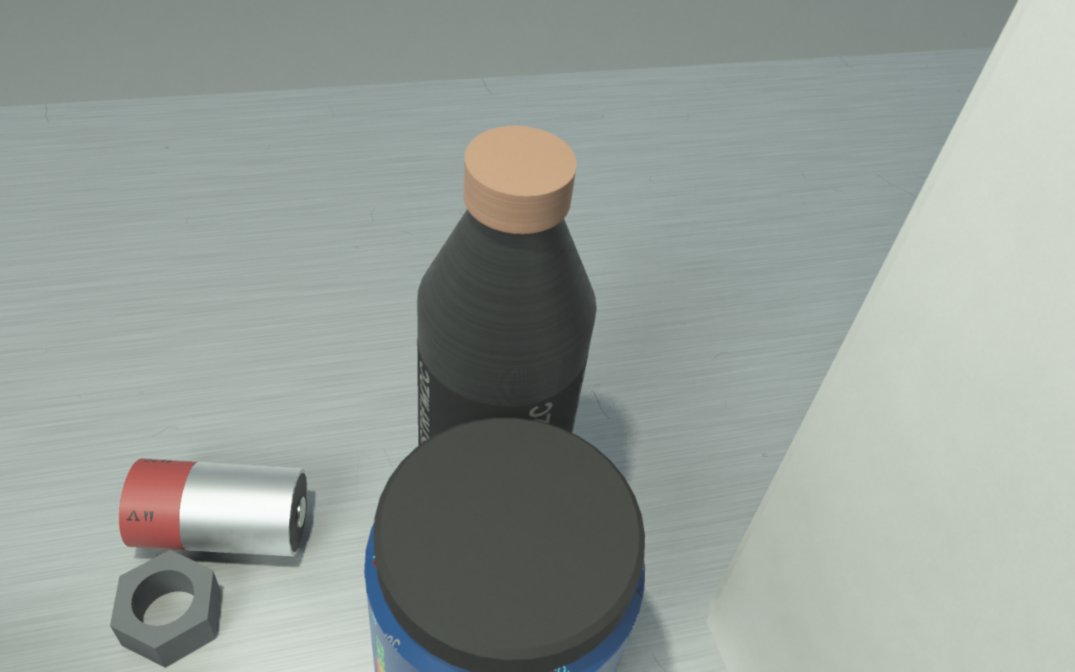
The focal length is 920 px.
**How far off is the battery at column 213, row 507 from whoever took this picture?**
Approx. 33.4cm

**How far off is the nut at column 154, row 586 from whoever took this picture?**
Approx. 33.6cm

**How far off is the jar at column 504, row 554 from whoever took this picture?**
Approx. 24.5cm

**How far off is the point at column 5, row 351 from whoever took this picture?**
Approx. 41.0cm

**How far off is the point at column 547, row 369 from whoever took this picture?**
Approx. 27.4cm

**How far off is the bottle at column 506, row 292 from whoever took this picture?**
Approx. 25.8cm

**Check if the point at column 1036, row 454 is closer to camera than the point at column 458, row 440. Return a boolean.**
True

